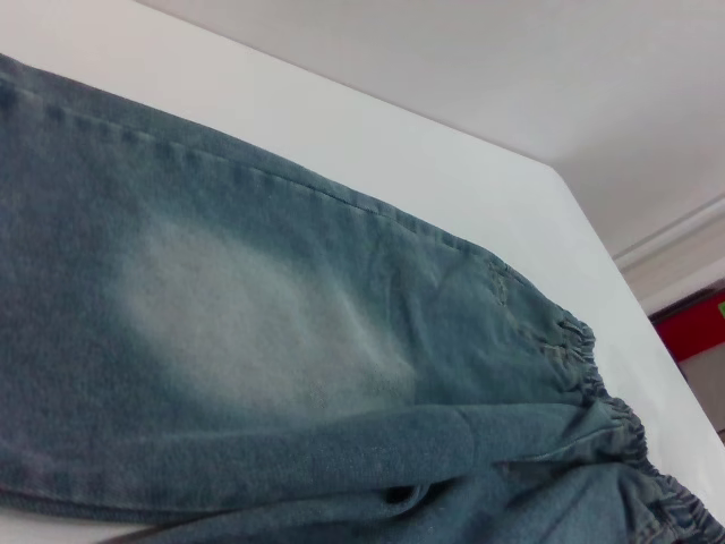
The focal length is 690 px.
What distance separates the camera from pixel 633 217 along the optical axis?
3.329 feet

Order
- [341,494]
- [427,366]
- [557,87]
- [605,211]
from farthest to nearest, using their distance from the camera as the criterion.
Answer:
[605,211], [557,87], [427,366], [341,494]

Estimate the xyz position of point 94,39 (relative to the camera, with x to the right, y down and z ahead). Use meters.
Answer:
(-0.128, -0.117, 0.344)

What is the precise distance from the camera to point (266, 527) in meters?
0.248

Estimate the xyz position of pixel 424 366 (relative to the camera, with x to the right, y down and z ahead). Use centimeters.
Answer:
(3.9, 5.1, 38.5)

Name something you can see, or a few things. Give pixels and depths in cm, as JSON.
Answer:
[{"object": "waist", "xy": [600, 396], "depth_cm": 49.9}]

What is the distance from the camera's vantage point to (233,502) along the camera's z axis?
0.246 meters

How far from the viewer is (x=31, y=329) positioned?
232mm

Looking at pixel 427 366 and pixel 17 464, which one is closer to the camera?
pixel 17 464

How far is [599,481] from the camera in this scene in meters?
0.432

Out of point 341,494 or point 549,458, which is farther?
point 549,458

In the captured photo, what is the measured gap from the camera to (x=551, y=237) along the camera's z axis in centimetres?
66.4

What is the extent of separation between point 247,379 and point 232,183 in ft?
0.368

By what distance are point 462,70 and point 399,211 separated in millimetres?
167

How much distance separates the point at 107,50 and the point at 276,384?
7.41 inches

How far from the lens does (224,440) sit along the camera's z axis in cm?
25.8

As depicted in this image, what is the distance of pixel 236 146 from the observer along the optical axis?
1.205 ft
